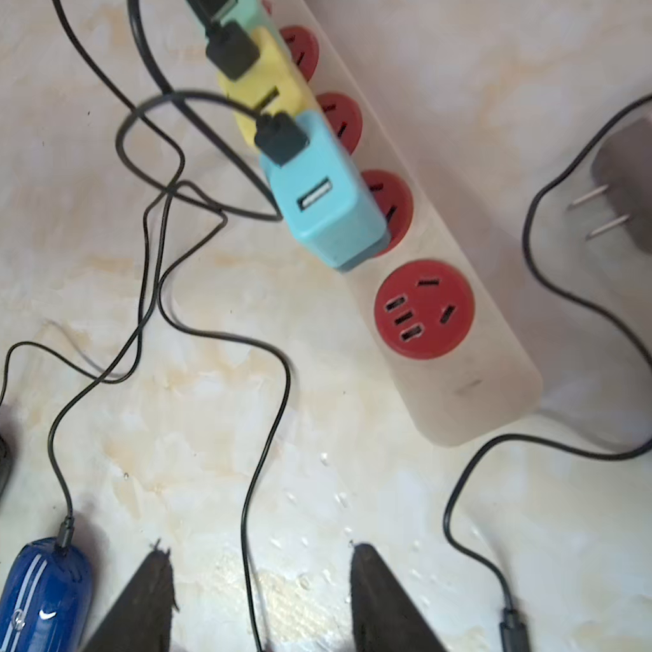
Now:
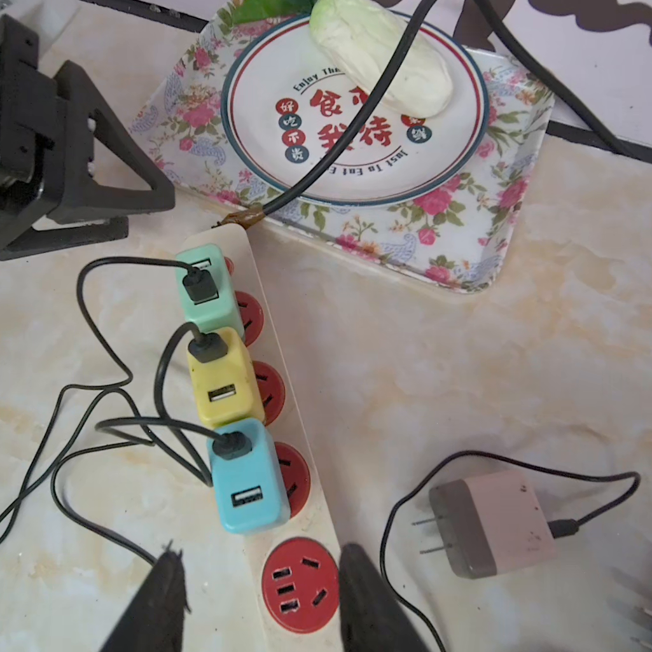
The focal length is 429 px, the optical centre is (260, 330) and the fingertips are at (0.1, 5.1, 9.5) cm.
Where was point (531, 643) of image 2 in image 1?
out of view
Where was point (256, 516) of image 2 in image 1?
[329, 209]
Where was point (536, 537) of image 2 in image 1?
out of view
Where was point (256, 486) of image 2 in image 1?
[324, 180]
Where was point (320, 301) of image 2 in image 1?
[393, 8]
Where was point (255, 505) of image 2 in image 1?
[326, 198]
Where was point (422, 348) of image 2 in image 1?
out of view
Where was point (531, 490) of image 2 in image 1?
out of view
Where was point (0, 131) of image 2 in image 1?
out of view
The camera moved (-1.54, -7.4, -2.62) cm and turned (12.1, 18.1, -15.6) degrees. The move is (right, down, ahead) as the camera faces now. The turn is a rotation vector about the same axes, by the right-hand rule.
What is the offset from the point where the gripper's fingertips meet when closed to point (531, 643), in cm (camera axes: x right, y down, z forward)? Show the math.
Same point in image 1: out of view, so can't triangulate
Depth by eye ≈ 21.1 cm
Right of the camera ≈ 13.4 cm
Down from the camera ≈ 14.4 cm
From the fingertips = (right, down, depth) − fingertips = (13.4, 14.4, 21.1) − (0.1, 5.1, 9.5) = (13.3, 9.3, 11.6) cm
Would the fingertips close on that exact spot? no
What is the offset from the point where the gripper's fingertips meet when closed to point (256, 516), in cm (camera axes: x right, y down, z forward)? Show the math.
Same point in image 1: (329, 209)
Lens distortion: small, but non-square pixels can throw off triangulation
Depth by eye ≈ 17.1 cm
Right of the camera ≈ -0.2 cm
Down from the camera ≈ 6.9 cm
From the fingertips = (right, down, depth) − fingertips = (-0.2, 6.9, 17.1) − (0.1, 5.1, 9.5) = (-0.3, 1.8, 7.6) cm
Would the fingertips close on that exact spot? no
